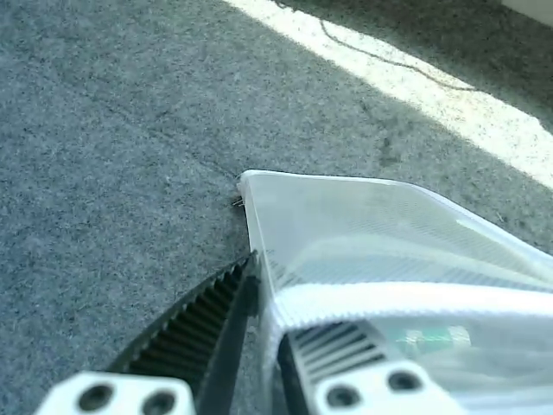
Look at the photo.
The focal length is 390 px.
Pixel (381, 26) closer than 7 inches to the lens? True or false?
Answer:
False.
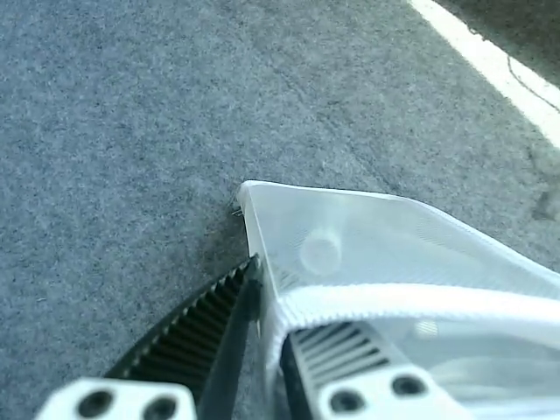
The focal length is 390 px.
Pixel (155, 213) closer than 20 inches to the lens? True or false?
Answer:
True.
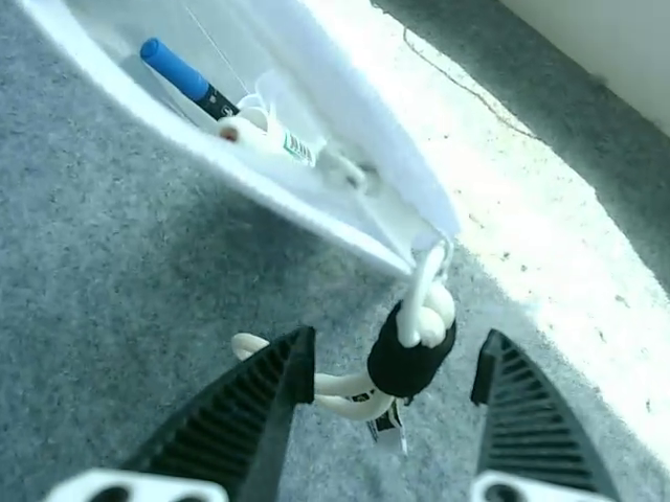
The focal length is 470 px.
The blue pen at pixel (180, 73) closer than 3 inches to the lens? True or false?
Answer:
False.
